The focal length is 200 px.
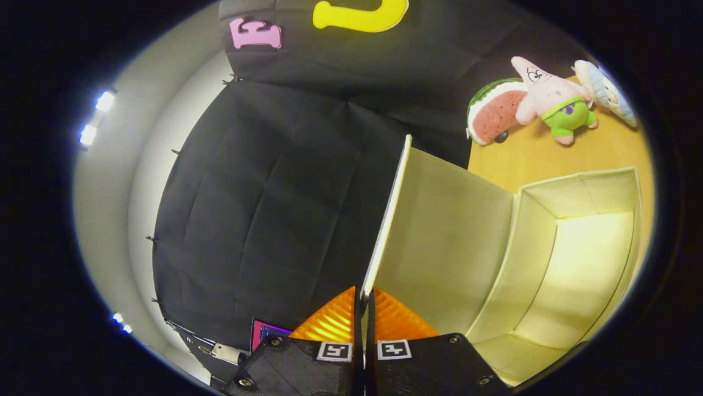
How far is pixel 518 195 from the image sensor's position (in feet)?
0.653

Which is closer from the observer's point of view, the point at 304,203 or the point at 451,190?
the point at 451,190

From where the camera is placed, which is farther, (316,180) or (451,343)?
(316,180)

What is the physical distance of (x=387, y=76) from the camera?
0.662m

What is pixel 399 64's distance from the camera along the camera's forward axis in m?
0.570

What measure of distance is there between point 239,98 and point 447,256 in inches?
54.84

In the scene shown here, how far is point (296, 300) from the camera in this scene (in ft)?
2.582

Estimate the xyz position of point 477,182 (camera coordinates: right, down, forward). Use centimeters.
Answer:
(14.4, -2.3, 19.7)

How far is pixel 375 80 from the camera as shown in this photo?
28.26 inches

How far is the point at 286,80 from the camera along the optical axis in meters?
0.920

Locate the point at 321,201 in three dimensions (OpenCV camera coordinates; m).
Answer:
(-0.135, 0.016, 0.894)

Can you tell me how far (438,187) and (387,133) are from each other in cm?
84.5

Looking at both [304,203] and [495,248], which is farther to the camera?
[304,203]

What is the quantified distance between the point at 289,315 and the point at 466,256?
92.0cm

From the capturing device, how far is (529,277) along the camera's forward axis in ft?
0.565

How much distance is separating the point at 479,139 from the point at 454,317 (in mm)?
585

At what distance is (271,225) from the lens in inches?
33.39
